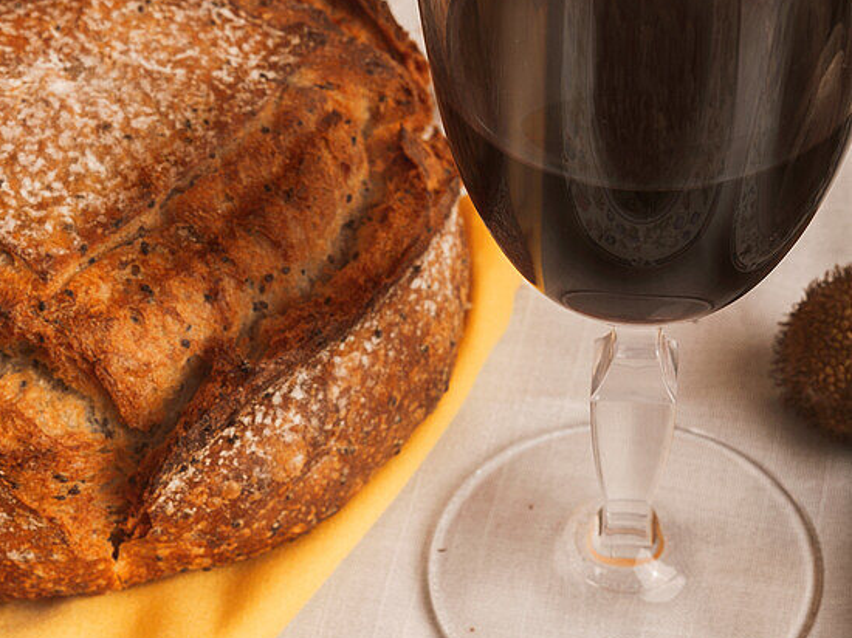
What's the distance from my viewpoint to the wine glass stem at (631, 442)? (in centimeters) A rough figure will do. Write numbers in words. Forty-six centimetres.
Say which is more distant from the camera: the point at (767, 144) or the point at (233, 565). The point at (233, 565).
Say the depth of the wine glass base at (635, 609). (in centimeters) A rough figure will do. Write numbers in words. Forty-six centimetres.
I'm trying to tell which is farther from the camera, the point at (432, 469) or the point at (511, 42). The point at (432, 469).
